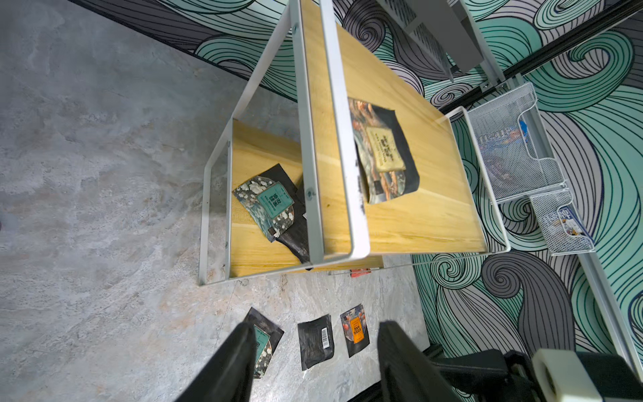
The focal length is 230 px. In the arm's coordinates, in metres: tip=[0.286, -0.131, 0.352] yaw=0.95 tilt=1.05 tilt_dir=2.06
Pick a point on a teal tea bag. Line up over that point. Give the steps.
Teal tea bag: pixel (271, 205)
Where the gripper would land: (179, 318)
Offset right in the image ~ 0.055 m
Offset up in the image ~ 0.130 m
Image right, in the arm's axes = (cos(yaw), sin(yaw)) = (cos(0.95), sin(0.95)) = (0.582, 0.813)
Image up, in the arm's axes = (-sin(yaw), cos(yaw)) = (-0.813, 0.582)
Move = offset right * image right + offset up * image up = 0.055 * (0.582, 0.813) + 0.130 * (-0.813, 0.582) = (-0.074, 0.120) m
Goal = tip + move = (0.286, -0.131) + (-0.074, 0.120) = (0.212, -0.011) m
Length of the move = sqrt((-0.074)**2 + 0.120**2) = 0.141 m
Lined up already (within 0.02 m)? 0.141 >= 0.02, so no
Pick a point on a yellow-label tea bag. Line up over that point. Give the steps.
Yellow-label tea bag: pixel (385, 153)
Where the gripper would land: (179, 318)
Offset right in the image ~ 0.074 m
Offset up in the image ~ 0.119 m
Image right, in the arm's axes = (cos(yaw), sin(yaw)) = (cos(0.95), sin(0.95)) = (0.582, 0.813)
Image up, in the arm's axes = (-sin(yaw), cos(yaw)) = (-0.813, 0.582)
Move = offset right * image right + offset up * image up = 0.074 * (0.582, 0.813) + 0.119 * (-0.813, 0.582) = (-0.054, 0.129) m
Goal = tip + move = (0.286, -0.131) + (-0.054, 0.129) = (0.232, -0.002) m
Length of the move = sqrt((-0.054)**2 + 0.129**2) = 0.140 m
Lined up already (within 0.02 m)? 0.140 >= 0.02, so no
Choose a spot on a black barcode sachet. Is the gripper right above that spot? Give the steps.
Black barcode sachet: pixel (316, 341)
Where the gripper would land: (179, 318)
Offset right in the image ~ 0.263 m
Offset up in the image ~ -0.044 m
Image right, in the arm's axes = (cos(yaw), sin(yaw)) = (cos(0.95), sin(0.95)) = (0.582, 0.813)
Image up, in the arm's axes = (-sin(yaw), cos(yaw)) = (-0.813, 0.582)
Move = offset right * image right + offset up * image up = 0.263 * (0.582, 0.813) + (-0.044) * (-0.813, 0.582) = (0.189, 0.188) m
Goal = tip + move = (0.286, -0.131) + (0.189, 0.188) = (0.475, 0.057) m
Length of the move = sqrt(0.189**2 + 0.188**2) = 0.267 m
Lined up (within 0.02 m)? 0.267 >= 0.02, so no
